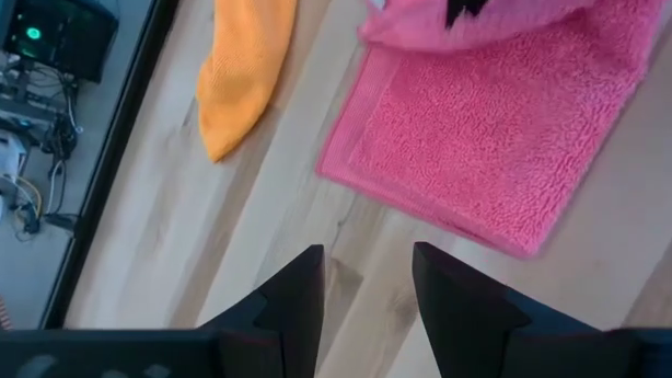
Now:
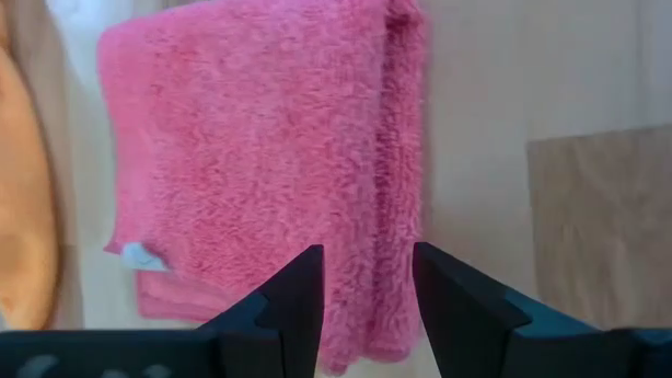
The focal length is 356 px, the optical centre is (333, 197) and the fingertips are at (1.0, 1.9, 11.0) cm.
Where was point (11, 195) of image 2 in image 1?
[263, 53]
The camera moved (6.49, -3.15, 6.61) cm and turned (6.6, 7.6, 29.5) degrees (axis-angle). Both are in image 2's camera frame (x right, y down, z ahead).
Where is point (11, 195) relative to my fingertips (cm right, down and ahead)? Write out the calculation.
Match in image 1: (263, 53)
Lens distortion: small
Without the rotation = (263, 53) rotated by (-6.6, -7.6, -29.5) degrees = (164, 157)
Parallax in x = 164 - 11 = 153 px
Pixels from centre = 164 - 333 = -169 px
Depth = (focal length × move right - pixels from centre × move ahead) / parallax = (356 × 6.49 - (-169) × 6.61) / 153 = (2310.44 - (-1117.09)) / 153 = 3427.53 / 153 = 22.4 cm
Right of the camera ≈ -20.6 cm
Down from the camera ≈ -0.1 cm
From the fingertips = (right, down, depth) - fingertips = (-20.6, -0.1, 22.4) - (1.0, 1.9, 11.0) = (-21.6, -2.0, 11.4) cm
If I closed now, would that point be between the fingertips? no
